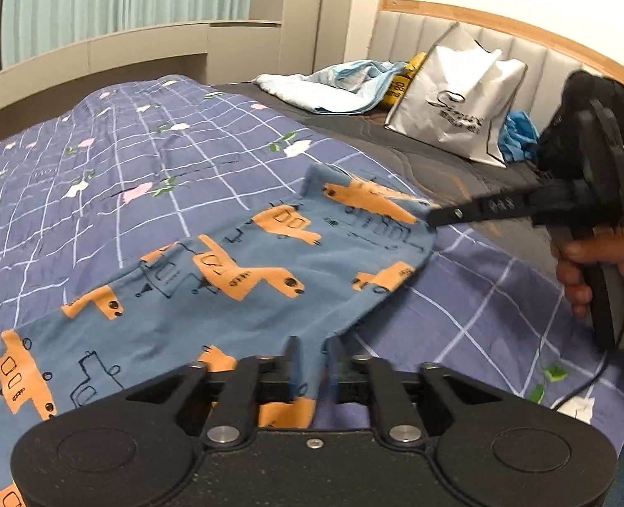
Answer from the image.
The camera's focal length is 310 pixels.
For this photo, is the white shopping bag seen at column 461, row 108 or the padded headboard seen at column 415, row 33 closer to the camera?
The white shopping bag.
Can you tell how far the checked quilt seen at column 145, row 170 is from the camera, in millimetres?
384 millimeters.
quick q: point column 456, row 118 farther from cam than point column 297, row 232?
Yes.
